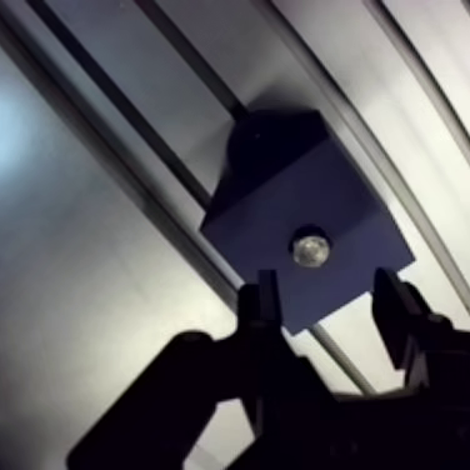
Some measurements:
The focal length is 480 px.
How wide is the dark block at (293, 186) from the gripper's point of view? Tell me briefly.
The breadth of the dark block at (293, 186) is about 7.2 centimetres.
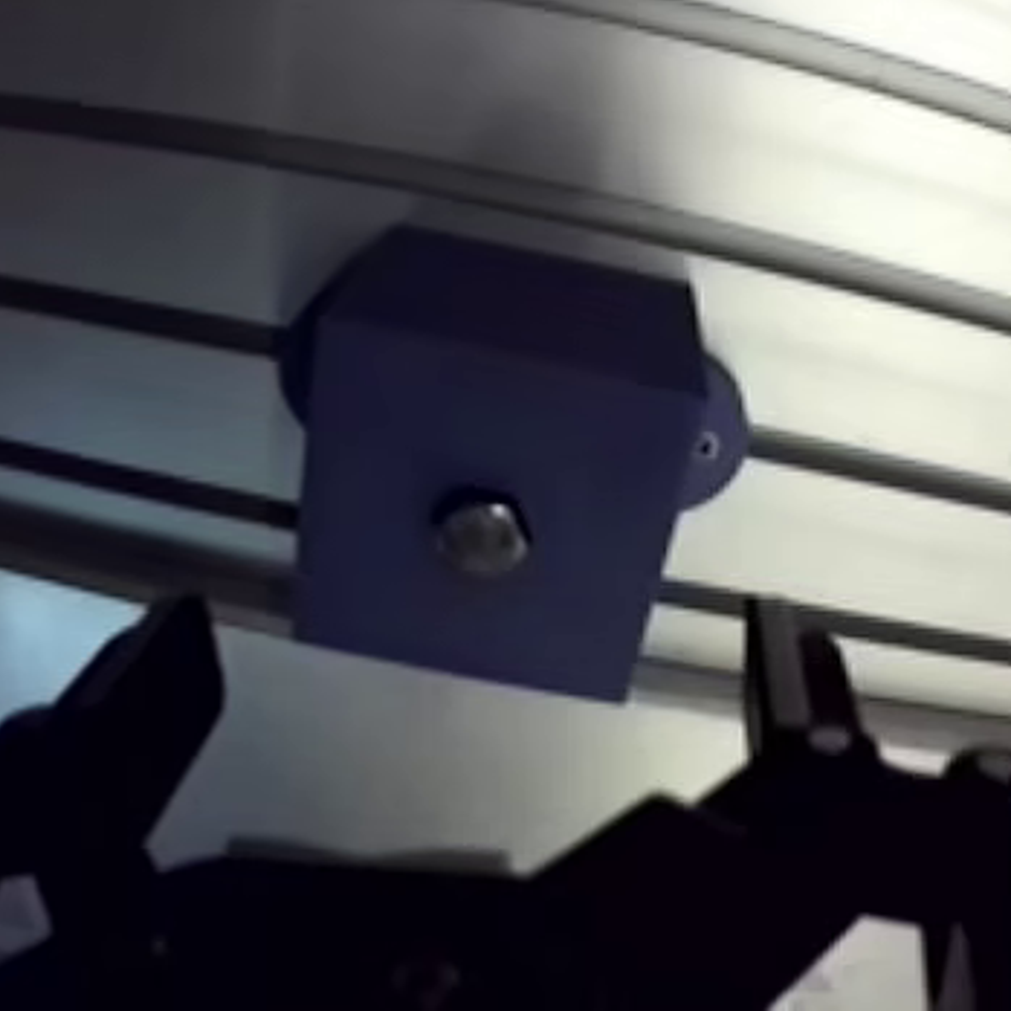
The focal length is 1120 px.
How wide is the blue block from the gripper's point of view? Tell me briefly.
The breadth of the blue block is about 7.3 centimetres.
